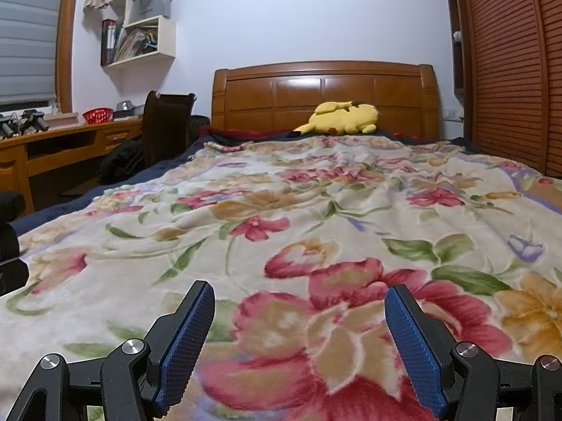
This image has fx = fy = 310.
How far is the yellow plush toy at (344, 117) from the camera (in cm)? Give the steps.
True size ~ 38.1 cm
Edges: (310, 117), (377, 117)
Size in the image = 377 - 310 = 67 px
Distance from the camera = focal length * true size / size in the image = 310 * 38.1 / 67 = 176.3 cm
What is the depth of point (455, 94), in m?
1.818
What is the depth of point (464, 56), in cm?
136.1
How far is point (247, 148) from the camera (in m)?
1.560
